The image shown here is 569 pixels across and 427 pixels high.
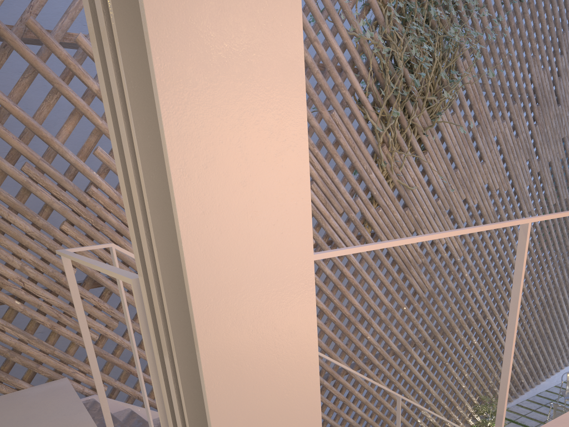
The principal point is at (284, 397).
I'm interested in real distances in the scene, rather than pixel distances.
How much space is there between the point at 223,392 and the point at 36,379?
312cm

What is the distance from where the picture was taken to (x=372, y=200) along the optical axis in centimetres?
251

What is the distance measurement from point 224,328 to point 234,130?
0.18 meters

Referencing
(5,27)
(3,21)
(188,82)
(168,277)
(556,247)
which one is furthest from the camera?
(556,247)

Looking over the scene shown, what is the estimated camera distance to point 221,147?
41cm

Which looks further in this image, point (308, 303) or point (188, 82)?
point (308, 303)

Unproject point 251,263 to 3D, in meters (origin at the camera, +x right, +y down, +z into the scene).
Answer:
(-0.03, -0.14, 0.47)

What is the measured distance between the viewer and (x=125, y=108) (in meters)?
0.45

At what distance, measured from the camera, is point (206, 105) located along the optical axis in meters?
0.40

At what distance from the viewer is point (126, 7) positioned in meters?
0.41

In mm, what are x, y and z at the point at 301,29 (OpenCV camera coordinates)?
(16, -338, 420)

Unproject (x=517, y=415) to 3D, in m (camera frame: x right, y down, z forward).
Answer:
(2.06, 0.16, 4.04)

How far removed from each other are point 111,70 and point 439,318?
299 centimetres

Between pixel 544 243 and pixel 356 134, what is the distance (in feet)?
7.90

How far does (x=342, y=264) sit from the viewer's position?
243 centimetres

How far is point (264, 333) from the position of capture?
1.64 ft

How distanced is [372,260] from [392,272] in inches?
8.1

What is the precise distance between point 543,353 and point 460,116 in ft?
8.64

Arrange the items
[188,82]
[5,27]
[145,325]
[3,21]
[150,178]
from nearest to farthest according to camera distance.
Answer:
[188,82]
[150,178]
[145,325]
[5,27]
[3,21]

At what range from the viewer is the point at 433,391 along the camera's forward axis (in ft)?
11.0

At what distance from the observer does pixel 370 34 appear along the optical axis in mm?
2056
